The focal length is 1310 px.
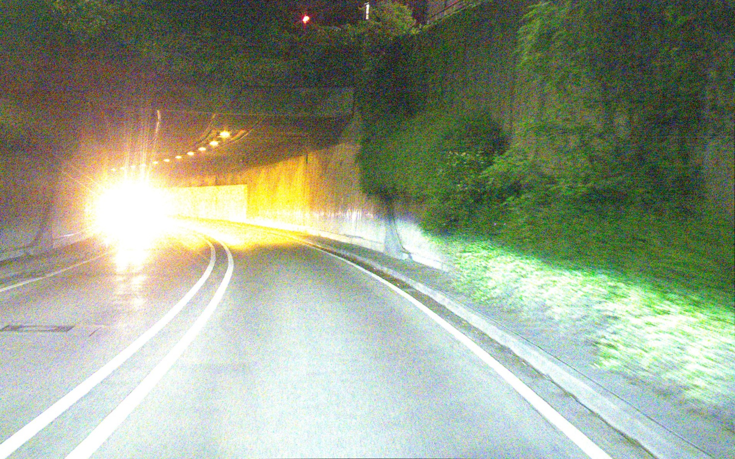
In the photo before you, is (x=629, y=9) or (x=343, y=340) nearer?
(x=343, y=340)

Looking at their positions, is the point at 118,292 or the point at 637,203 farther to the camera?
the point at 118,292

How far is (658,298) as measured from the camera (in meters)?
10.3

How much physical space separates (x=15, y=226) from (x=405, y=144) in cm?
962

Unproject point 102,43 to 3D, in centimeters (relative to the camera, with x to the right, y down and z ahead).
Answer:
(-850, -583, 4245)

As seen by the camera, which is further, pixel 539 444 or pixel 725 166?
pixel 725 166

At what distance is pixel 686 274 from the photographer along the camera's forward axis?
9.68m

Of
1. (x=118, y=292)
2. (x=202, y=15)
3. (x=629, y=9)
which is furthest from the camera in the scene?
(x=202, y=15)

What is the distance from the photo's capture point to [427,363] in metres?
12.7

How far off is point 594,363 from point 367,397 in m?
2.73

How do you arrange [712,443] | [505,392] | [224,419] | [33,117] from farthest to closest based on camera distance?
[33,117] > [505,392] > [224,419] > [712,443]

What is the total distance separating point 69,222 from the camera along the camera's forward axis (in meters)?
37.8

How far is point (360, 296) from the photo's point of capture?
21.9 metres

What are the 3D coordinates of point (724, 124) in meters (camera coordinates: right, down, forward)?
(3.64, -1.01, 13.29)

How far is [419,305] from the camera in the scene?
20.0 m

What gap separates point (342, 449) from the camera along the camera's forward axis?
8036 millimetres

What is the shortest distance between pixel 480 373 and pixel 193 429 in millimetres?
3889

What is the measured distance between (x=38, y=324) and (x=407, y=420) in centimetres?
770

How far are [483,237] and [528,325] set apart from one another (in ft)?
17.4

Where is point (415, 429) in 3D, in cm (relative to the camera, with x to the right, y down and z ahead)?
(34, 136, 880)

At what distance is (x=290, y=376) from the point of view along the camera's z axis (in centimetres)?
1142

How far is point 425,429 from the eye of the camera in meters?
8.90

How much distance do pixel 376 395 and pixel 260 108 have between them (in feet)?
133
